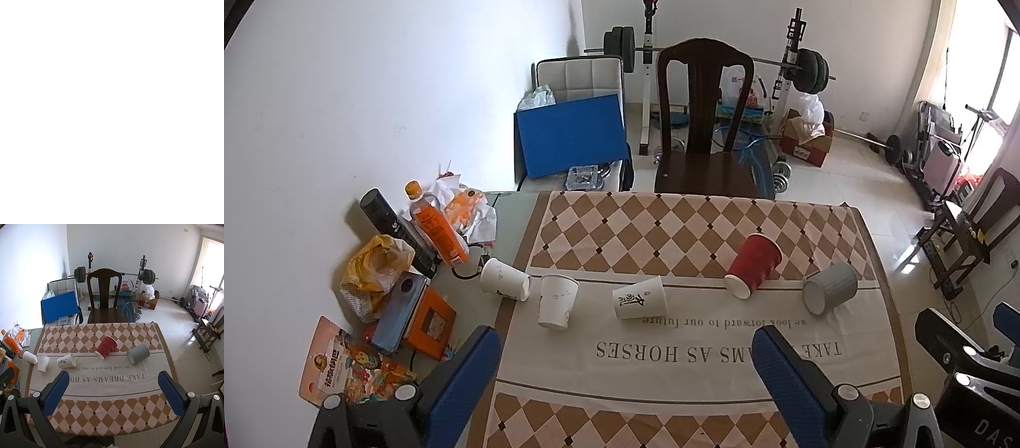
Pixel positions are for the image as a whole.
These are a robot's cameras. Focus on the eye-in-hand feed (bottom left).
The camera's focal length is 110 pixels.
Input: If you stretched a string from the red ribbed cup near (x=106, y=347) straight to the grey ribbed cup near (x=138, y=353), how long would it be? (Unit: meters)
Output: 0.17
Input: For my depth test, please say which of the point at (x=102, y=252) and the point at (x=74, y=386) is the farther object.
Output: point at (x=102, y=252)
Input: what is distance of the red ribbed cup near (x=106, y=347) to the camera
(Unit: meters)
Output: 0.55
Input: Seen from the camera, which is farther off, the grey ribbed cup near (x=138, y=353) or the point at (x=68, y=256)?
Output: point at (x=68, y=256)
Input: How far back from the lens is the point at (x=119, y=299)? (Unit: meters)
Output: 1.98
Input: How far off is the point at (x=119, y=299) from the point at (x=68, y=256)? (Unit: meters)
Output: 1.48
